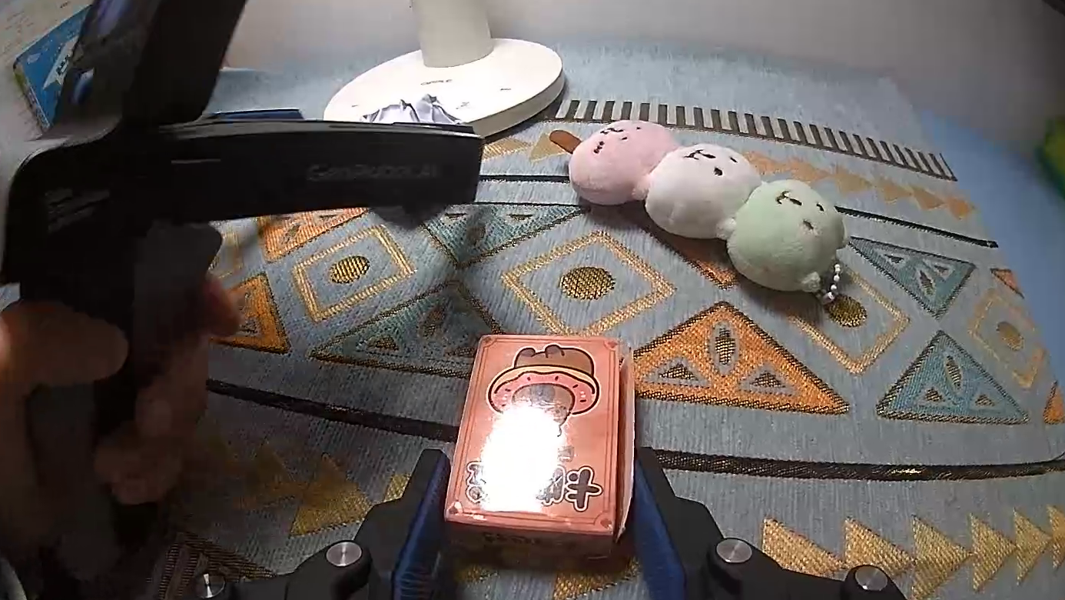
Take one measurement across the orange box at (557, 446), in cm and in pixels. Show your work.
True size ≈ 4.3 cm
Edges: (457, 442), (633, 449)
Size in pixels = sqrt((633 - 457)^2 + (449 - 442)^2) = 176 px
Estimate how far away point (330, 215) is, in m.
0.216
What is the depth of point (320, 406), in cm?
15.0
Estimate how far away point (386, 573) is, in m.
0.075
